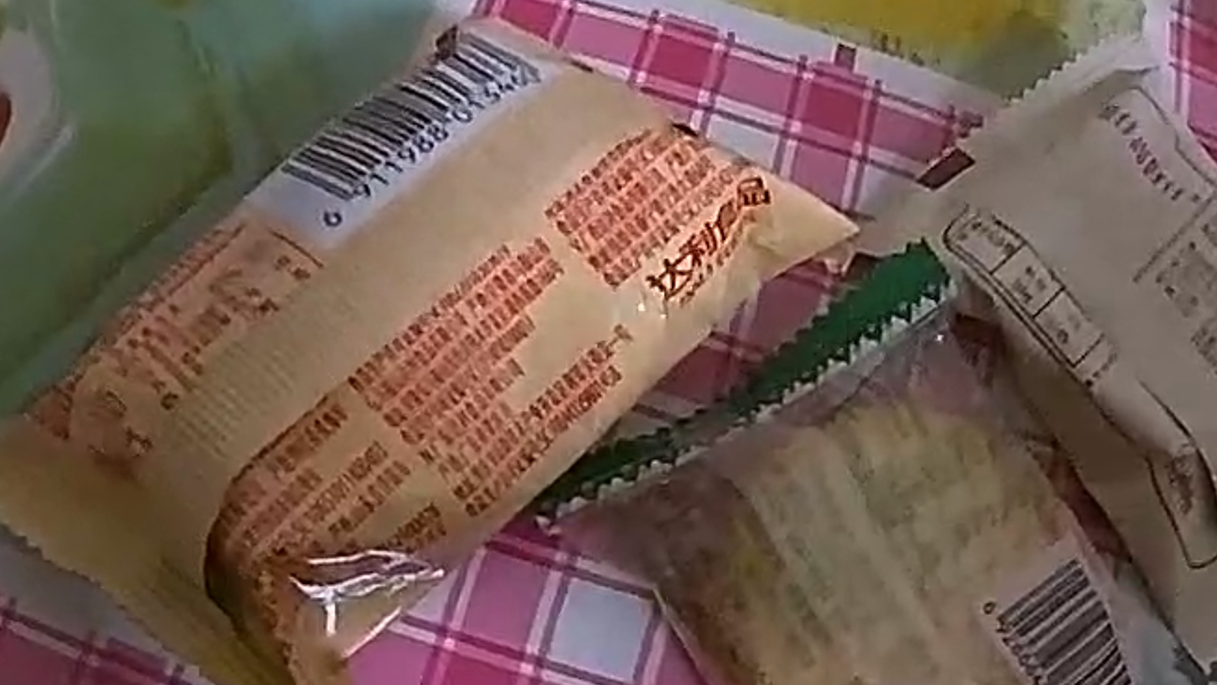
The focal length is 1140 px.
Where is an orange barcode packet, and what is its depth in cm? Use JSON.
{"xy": [468, 278], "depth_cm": 12.5}
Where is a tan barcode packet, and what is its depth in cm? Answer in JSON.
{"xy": [1191, 369], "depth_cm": 15.4}
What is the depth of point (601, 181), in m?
0.131
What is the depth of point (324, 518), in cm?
11.3
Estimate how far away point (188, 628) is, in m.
0.113
